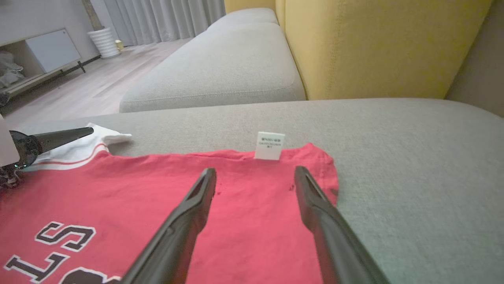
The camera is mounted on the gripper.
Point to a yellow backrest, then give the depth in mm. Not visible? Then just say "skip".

(374, 47), 376 millimeters

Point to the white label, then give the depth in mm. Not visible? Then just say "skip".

(269, 145), 190 millimeters

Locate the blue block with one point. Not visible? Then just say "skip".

skip

